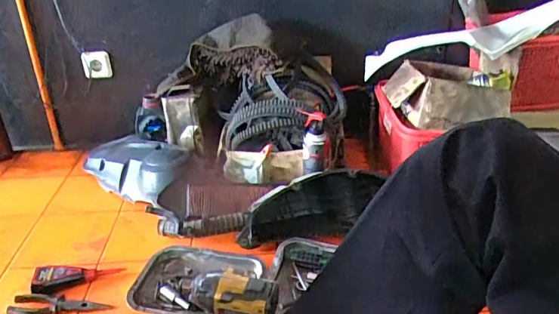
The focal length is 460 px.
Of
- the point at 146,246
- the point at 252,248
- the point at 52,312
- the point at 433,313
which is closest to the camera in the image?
the point at 433,313

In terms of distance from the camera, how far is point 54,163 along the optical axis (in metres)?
1.51

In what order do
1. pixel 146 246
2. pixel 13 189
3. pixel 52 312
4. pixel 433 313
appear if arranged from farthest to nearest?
pixel 13 189 → pixel 146 246 → pixel 52 312 → pixel 433 313

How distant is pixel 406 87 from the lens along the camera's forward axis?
3.848 feet

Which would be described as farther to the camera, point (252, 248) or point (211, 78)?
point (211, 78)

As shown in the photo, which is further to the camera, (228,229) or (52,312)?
(228,229)

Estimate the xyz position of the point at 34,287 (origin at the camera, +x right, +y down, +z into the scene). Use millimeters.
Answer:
(-503, 269, 936)

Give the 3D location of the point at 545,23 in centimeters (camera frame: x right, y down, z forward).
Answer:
(71.8, -36.3, 123.5)

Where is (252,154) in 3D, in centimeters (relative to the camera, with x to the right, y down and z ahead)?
(-7.2, -0.7, 121.8)

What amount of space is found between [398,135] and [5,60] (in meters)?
1.23

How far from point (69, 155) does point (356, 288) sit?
1.32m

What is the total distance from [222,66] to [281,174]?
0.41 metres

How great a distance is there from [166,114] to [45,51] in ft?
1.56

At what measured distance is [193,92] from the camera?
137.1 cm

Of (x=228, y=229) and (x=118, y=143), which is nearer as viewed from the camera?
(x=228, y=229)

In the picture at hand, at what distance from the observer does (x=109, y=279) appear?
981mm

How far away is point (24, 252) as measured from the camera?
44.77 inches

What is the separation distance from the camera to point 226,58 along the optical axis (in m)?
1.38

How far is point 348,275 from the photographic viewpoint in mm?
529

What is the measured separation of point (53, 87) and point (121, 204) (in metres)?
0.55

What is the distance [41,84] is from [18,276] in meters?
0.74

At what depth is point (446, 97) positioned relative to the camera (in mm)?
1087

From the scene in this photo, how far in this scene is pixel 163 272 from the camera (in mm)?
1011
